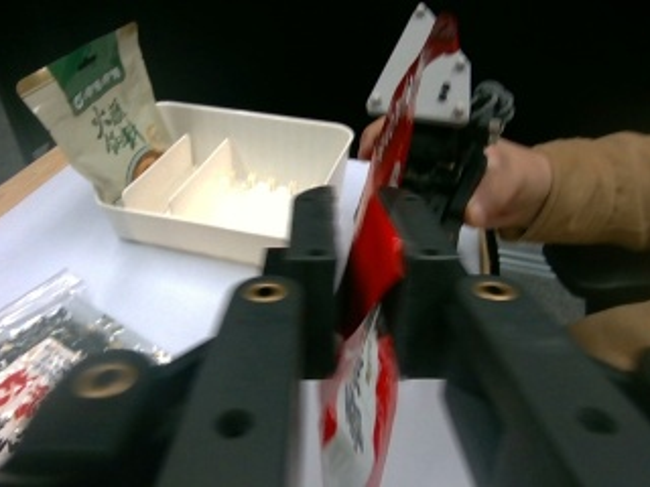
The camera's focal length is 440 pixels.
### How far away from the viewer does the red bag at pixel (x=372, y=268) sit?
A) 3.8 inches B) 7.5 inches C) 1.9 inches D) 1.0 inches
A

### What's the spatial distance between pixel (x=145, y=27) and the red bag at pixel (x=372, y=268)?
A) 38.7 inches B) 18.8 inches
A

### i need the depth for pixel (x=523, y=309)
A) 2.8 inches B) 1.1 inches C) 4.6 inches D) 1.7 inches
A

### What's the z-distance of pixel (x=169, y=390) from the camera?
A) 4.8 inches B) 2.6 inches
B

### Estimate the distance that separates pixel (x=592, y=102) and pixel (x=169, y=390).
A) 63.5 inches B) 34.0 inches C) 18.2 inches D) 118.4 inches
B

### Where along the depth axis is pixel (x=466, y=368), counting from the camera?
A) 2.9 inches B) 1.5 inches C) 5.9 inches
A

### Tell me the distance between the camera and pixel (x=9, y=84).
A) 45.9 inches B) 74.9 inches
A

### What's the camera's distance to pixel (x=145, y=27)?
A) 19.4 inches B) 34.9 inches C) 62.8 inches D) 113.0 inches
B

